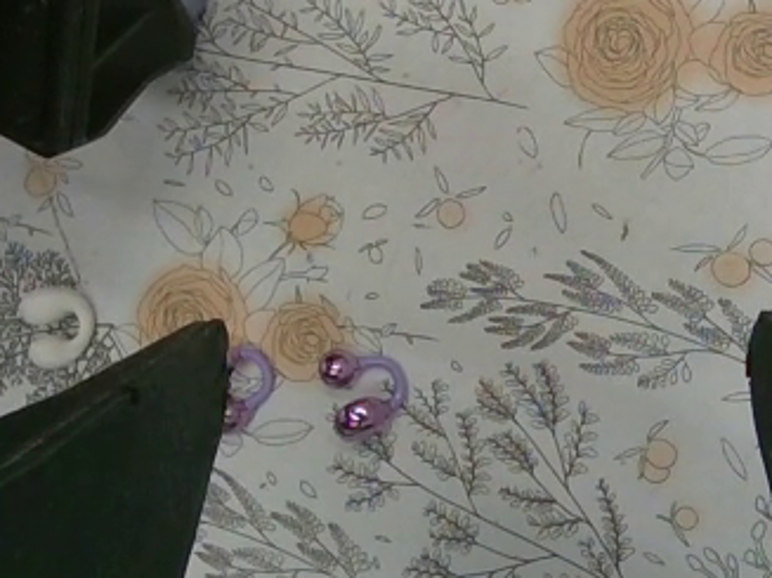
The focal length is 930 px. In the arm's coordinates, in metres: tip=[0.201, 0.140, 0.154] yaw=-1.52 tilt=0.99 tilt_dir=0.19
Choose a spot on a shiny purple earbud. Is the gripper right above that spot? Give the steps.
Shiny purple earbud: at (263, 390)
Spot straight below the gripper: (587, 329)
Gap right in the image ≈ -0.106 m
Gap up in the image ≈ -0.021 m
Image right, in the arm's axes = (cos(yaw), sin(yaw)) = (cos(-1.52), sin(-1.52)) = (0.051, -0.999)
Image up, in the arm's axes = (-sin(yaw), cos(yaw)) = (0.999, 0.051)
Move = gap right × image right + gap up × image up = -0.106 × (0.051, -0.999) + (-0.021) × (0.999, 0.051) = (-0.026, 0.105) m
Goal = tip + move = (0.201, 0.140) + (-0.026, 0.105) = (0.175, 0.245) m
Distance to move = √((-0.026)² + 0.105²) = 0.108 m
Lined up (within 0.02 m)? 0.108 ≥ 0.02, so no
